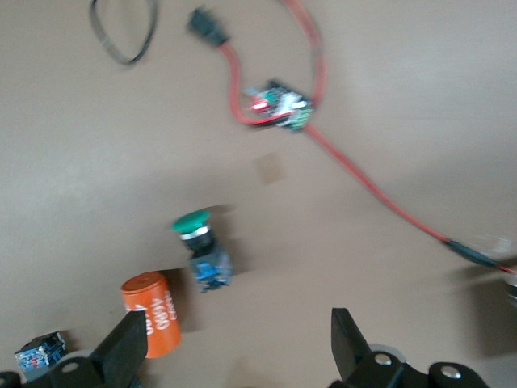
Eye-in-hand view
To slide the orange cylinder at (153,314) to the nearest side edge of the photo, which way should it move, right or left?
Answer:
Left.
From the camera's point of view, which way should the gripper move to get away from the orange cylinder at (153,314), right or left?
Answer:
Right.
